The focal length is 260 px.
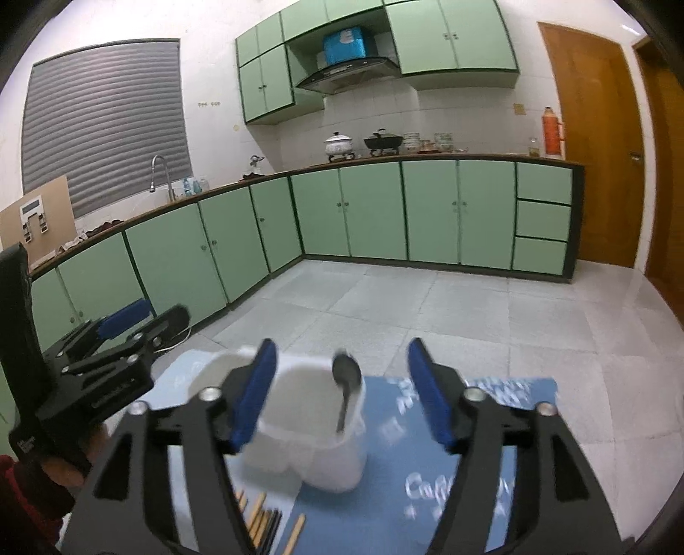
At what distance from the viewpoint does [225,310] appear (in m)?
1.671

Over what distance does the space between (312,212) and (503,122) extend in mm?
1726

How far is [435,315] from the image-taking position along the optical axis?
1300mm

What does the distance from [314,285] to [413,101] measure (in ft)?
5.537

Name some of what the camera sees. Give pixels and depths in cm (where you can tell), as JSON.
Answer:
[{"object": "chopsticks", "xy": [265, 525]}, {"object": "blue mat", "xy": [428, 470], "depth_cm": 20.4}, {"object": "metal spoon", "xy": [347, 384], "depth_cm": 18.5}]

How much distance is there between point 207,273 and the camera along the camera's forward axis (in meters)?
1.466

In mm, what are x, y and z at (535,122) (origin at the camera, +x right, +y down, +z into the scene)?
(1461, -1189, 1307)

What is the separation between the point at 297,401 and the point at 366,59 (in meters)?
1.998

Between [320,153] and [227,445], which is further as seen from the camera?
[320,153]

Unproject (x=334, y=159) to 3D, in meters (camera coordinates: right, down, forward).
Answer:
(-0.071, -0.989, 2.003)

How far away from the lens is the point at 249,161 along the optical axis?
7.420 feet

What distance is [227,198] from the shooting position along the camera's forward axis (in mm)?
1532

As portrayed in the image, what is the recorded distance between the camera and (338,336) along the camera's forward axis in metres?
1.276

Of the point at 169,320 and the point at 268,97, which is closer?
the point at 169,320

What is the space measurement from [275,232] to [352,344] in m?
1.174

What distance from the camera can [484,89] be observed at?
1.394m

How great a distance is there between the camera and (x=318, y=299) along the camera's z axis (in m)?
1.633

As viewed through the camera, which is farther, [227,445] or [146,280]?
[146,280]
